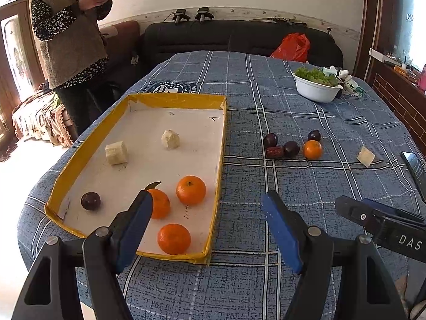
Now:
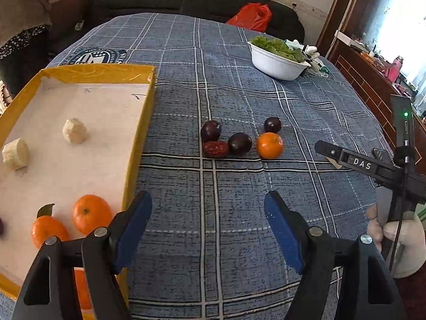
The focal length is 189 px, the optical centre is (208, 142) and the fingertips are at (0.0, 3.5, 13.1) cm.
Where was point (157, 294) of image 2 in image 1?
[234, 245]
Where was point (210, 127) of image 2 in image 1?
[270, 137]
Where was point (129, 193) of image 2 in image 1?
[219, 179]
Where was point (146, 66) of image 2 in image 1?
[217, 96]
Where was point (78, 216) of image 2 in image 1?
[182, 188]
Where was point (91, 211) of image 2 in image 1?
[193, 184]
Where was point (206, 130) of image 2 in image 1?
[267, 140]
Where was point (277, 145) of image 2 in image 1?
[318, 149]
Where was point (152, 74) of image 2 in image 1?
[225, 102]
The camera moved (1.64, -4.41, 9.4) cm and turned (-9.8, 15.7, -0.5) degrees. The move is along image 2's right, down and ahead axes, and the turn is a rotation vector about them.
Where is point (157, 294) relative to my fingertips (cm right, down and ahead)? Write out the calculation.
Same point in image 1: (234, 245)
Lens distortion: too large to triangulate
Depth ≈ 11.6 cm
Right of the camera ≈ -4.3 cm
Down from the camera ≈ 12.8 cm
From the fingertips = (right, down, depth) - fingertips = (-4.3, 12.8, 11.6) - (0.0, 3.5, 13.1) = (-4.3, 9.3, -1.5) cm
Would closing now pinch that exact spot? no
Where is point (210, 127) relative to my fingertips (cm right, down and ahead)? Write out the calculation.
Same point in image 1: (270, 137)
Lens distortion: small
With the camera's turn undone = (270, 137) rotated by (9.8, -15.7, 0.5) degrees = (217, 105)
Shift in y = 105 - 127 = -22 px
Pixels from centre = 105 - 142 = -37 px
Depth = (focal length * move down - pixels from centre * move ahead) / shift = (189 * (-4.41) - (-37) * 9.4) / (-22) = (-833.49 - (-347.8)) / (-22) = -485.69 / (-22) = 22.1 cm
Right of the camera = (x - centre x) * depth / focal length = (210 - 208) * 22.1 / 189 = 0.2 cm
Down from the camera = (y - centre y) * depth / focal length = (127 - 142) * 22.1 / 189 = -1.8 cm
From the fingertips = (right, down, depth) - fingertips = (0.2, -1.8, 22.1) - (0.0, 3.5, 13.1) = (0.2, -5.3, 9.0) cm
Would closing now pinch that exact spot? no
